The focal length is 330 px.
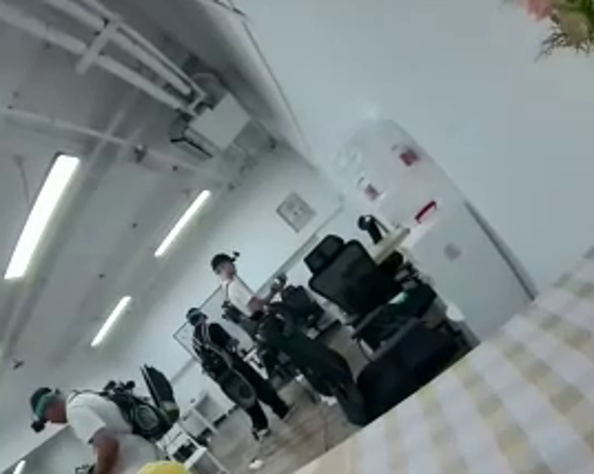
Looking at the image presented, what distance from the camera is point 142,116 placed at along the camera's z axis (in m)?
2.288

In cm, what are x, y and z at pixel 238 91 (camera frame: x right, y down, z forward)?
(-41.0, -111.6, 262.1)

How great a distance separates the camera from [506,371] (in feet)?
1.217

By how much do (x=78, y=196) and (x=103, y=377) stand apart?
7.098 feet

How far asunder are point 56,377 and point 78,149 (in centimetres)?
251.7

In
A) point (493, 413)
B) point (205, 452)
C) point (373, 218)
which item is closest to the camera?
point (493, 413)

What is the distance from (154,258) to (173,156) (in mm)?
1194

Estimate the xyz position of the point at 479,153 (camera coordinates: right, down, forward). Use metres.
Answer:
(0.445, -0.223, 0.839)

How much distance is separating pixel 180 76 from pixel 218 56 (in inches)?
14.82

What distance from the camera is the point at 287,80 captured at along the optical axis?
166.0cm

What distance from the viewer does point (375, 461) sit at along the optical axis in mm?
383

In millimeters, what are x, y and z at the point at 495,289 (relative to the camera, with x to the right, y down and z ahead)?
(711, 143, 1152)

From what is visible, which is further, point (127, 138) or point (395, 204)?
point (127, 138)

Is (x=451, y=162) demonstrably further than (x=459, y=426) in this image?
Yes

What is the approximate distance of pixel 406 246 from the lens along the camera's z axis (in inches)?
48.65

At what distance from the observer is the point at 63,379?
2.865 m

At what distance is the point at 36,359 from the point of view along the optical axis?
2726 mm

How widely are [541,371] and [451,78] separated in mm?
599

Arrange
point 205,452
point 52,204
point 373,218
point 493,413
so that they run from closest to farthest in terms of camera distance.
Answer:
point 493,413 < point 52,204 < point 205,452 < point 373,218

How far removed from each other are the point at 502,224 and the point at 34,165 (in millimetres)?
2417

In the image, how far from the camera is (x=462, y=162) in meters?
0.965

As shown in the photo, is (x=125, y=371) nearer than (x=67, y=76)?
No

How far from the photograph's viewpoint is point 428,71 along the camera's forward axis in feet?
2.466
